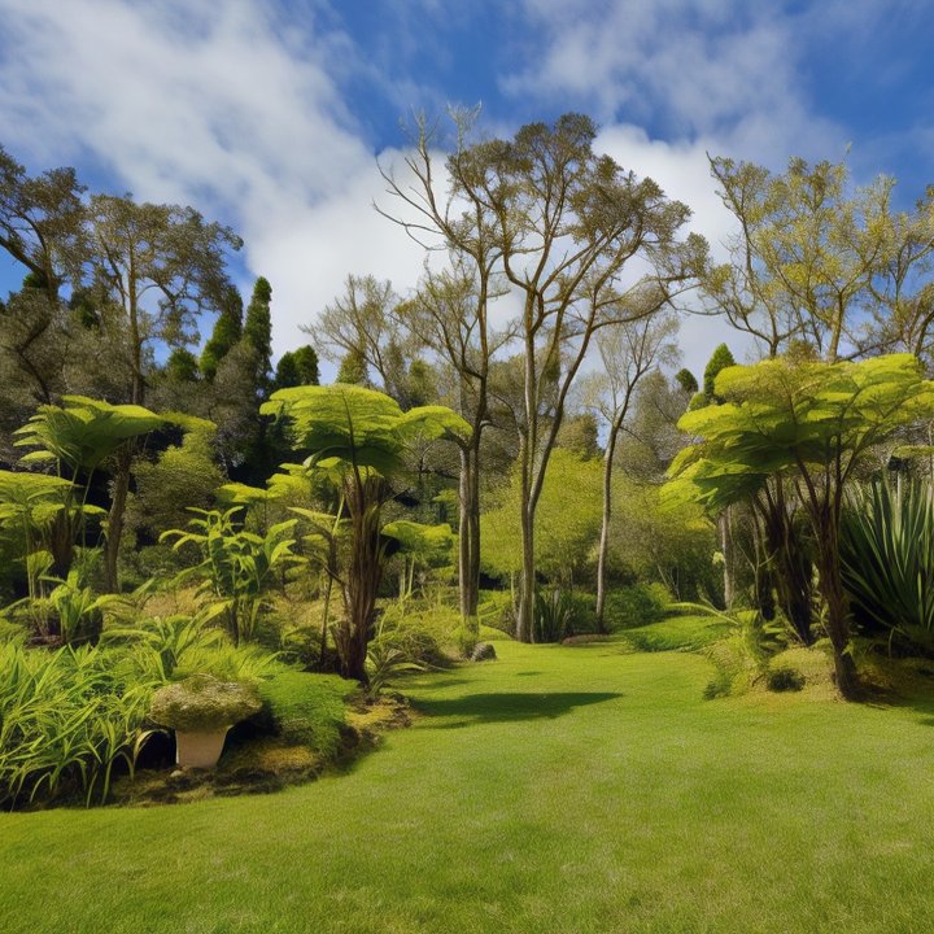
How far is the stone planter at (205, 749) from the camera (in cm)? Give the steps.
Edges: (174, 732), (228, 732)
True size ≈ 32.2 cm
Size in the image = 228 − 174 = 54 px
Focal length ≈ 650 px
Depth = focal length × true size / size in the image = 650 × 32.2 / 54 = 387.6 cm
